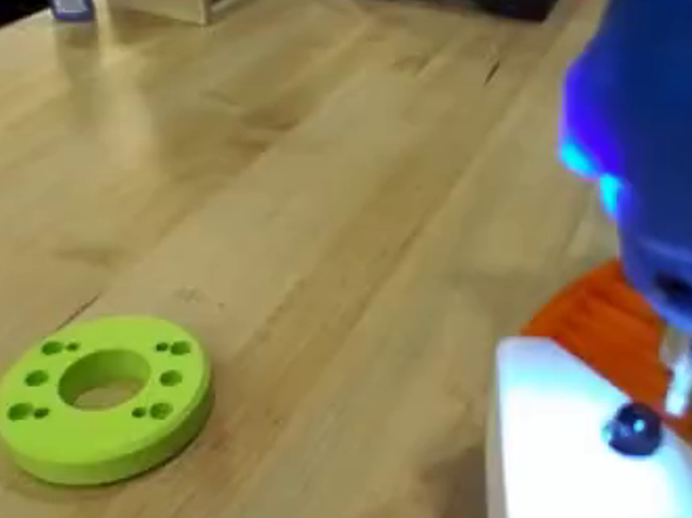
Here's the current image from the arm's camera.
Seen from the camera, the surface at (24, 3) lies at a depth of 254.0 centimetres.
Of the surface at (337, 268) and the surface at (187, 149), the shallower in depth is the surface at (337, 268).
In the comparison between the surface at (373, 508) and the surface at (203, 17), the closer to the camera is the surface at (373, 508).
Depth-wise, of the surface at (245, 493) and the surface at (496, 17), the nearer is the surface at (245, 493).
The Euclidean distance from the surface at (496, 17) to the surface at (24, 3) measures 217.6 centimetres.
